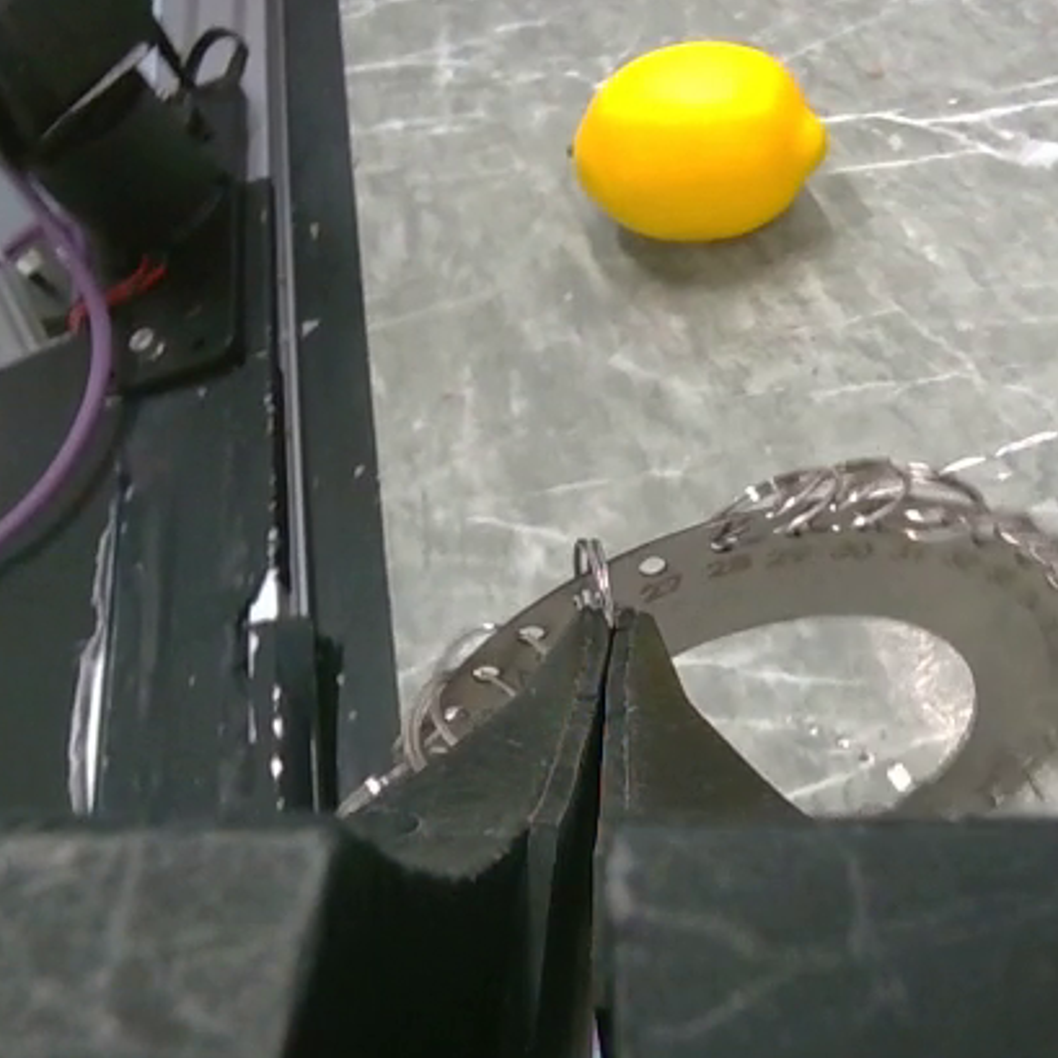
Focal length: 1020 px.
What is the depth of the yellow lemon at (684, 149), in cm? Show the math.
Real span ≈ 8.0 cm
Endpoints: (590, 196), (801, 91)
Span in pixels = √((801 - 590)² + (196 - 91)²) = 236 px
Distance from the camera = focal length × real span / span in pixels = 1020 × 8.0 / 236 = 34.6 cm
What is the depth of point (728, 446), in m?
0.33
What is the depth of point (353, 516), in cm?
35.5
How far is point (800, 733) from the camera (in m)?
0.27
